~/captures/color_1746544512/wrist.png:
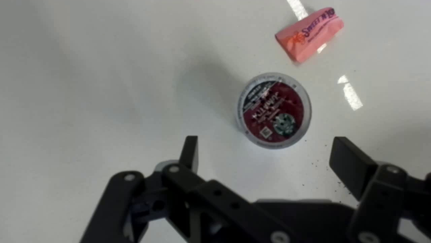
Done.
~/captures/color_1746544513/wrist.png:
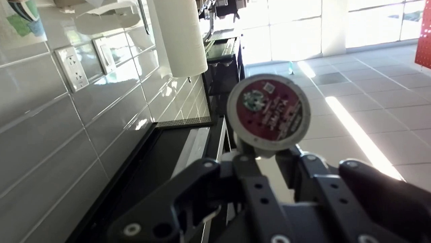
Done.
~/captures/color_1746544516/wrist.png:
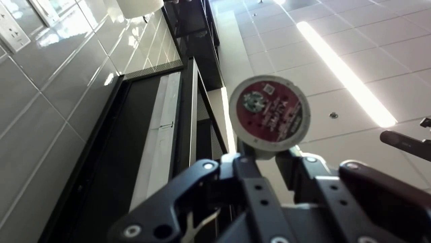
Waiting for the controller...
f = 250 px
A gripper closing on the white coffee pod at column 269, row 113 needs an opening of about 4.5 cm.
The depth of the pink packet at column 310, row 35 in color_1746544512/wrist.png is 20.8 cm.
